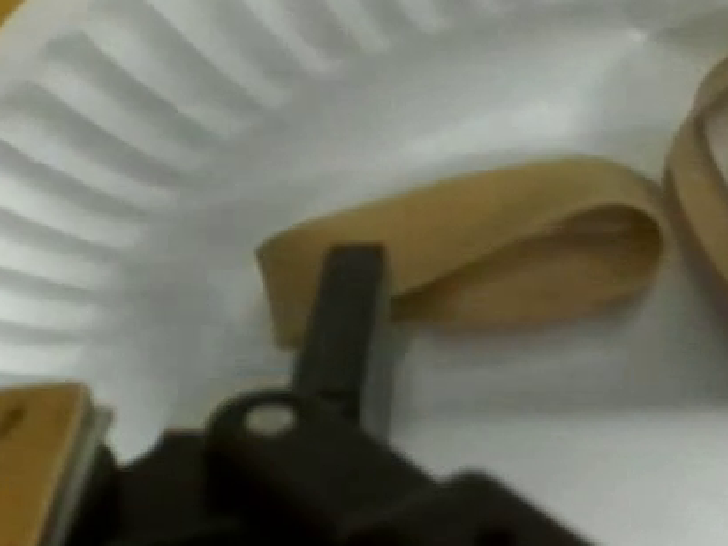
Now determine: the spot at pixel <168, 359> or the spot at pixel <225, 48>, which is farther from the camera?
the spot at pixel <168, 359>
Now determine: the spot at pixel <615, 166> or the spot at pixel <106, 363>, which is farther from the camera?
the spot at pixel <106, 363>
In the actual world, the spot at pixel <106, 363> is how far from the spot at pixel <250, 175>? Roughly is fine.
38 mm
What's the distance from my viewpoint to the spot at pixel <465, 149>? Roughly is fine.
170 mm
